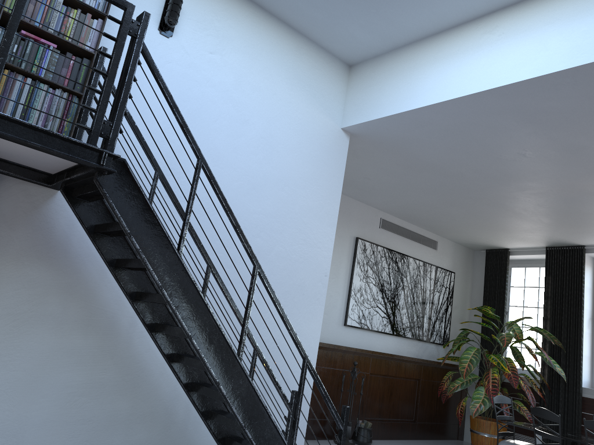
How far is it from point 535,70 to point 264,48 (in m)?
2.23

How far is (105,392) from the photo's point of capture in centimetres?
342

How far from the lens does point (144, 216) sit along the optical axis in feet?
9.19

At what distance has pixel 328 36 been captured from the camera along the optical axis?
4.85 m

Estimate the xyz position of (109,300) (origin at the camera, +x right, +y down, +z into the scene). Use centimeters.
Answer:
(-127, 67, 349)

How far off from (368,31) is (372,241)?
3789 mm

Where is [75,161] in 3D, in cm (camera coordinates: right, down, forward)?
(-109, -20, 254)

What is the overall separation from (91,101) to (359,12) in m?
2.40

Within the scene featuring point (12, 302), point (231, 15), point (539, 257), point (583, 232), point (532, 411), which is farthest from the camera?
point (539, 257)

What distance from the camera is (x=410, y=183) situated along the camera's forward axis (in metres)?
6.45

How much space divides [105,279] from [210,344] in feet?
3.19

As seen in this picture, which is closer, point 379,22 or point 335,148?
point 379,22

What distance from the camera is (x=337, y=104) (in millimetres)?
5135

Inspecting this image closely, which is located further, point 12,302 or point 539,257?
point 539,257

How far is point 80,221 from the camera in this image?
3123 millimetres

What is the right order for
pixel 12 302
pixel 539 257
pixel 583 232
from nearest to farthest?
pixel 12 302 → pixel 583 232 → pixel 539 257

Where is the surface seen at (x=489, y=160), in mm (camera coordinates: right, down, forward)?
(1987, -425, 5312)

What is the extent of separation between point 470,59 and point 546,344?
568 centimetres

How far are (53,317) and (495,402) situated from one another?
212 inches

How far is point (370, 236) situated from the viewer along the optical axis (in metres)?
7.74

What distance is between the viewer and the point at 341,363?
7.07 meters

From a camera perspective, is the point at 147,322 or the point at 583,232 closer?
the point at 147,322

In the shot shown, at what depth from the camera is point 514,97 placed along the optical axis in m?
4.01
